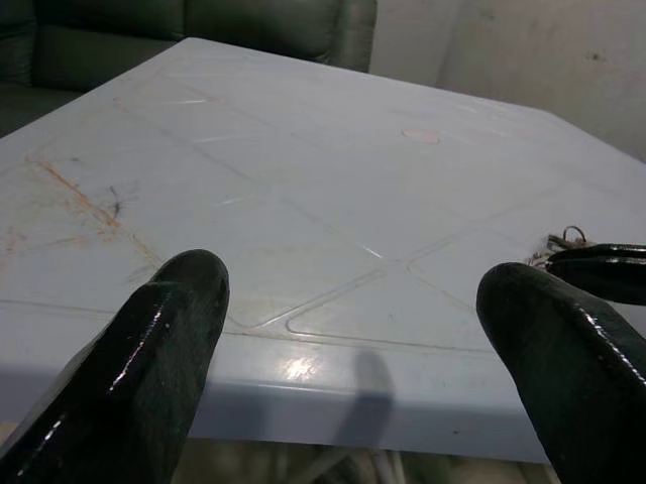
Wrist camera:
From the camera's viewpoint, is the surface at [615, 433] closer in than the surface at [39, 301]?
yes
0.16 m: is the surface at [72, 225] farther than that from the camera?
yes
At which pixel can you see the keys, and how far away, in metres? Write skip for anything that's not in the picture.
[565, 239], 0.346 m
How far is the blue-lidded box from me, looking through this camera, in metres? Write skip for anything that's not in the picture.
skip
